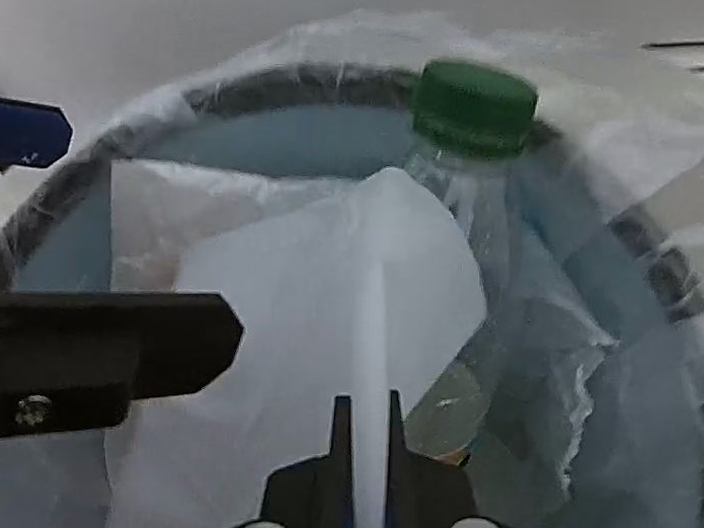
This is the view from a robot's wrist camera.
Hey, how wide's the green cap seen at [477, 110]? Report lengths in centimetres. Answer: 3.2 cm.
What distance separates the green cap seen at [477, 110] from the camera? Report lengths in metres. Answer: 0.151 m.
